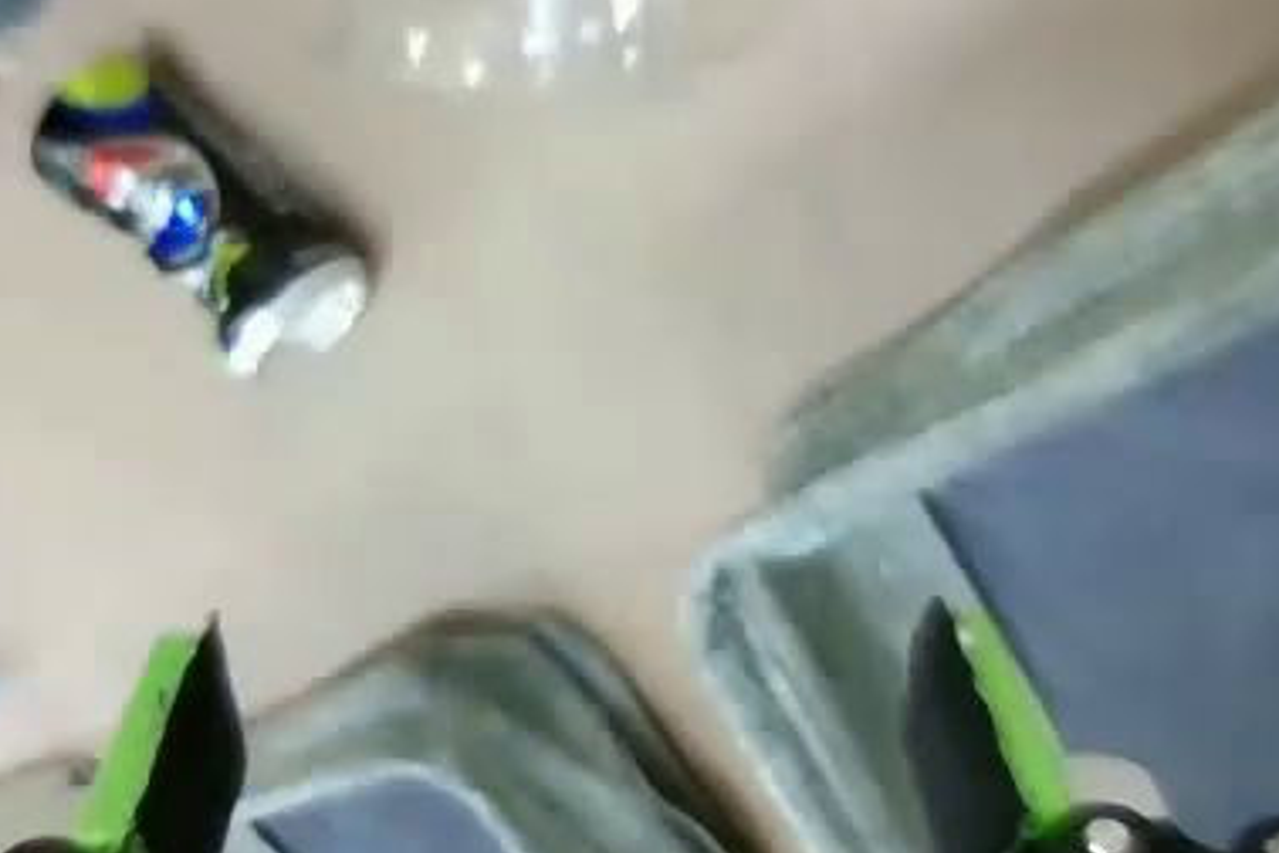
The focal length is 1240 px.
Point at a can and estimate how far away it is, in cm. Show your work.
Position in the image: (130, 143)
Opposite edges: (69, 79), (332, 347)
Span in the image = sqrt((332 - 69)**2 + (347 - 79)**2) = 375 px
Real span ~ 11.8 cm
Distance = focal length * real span / span in the image = 1240 * 11.8 / 375 = 39.0 cm
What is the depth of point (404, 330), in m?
0.386
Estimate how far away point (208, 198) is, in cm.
36.0
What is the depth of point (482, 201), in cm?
35.0
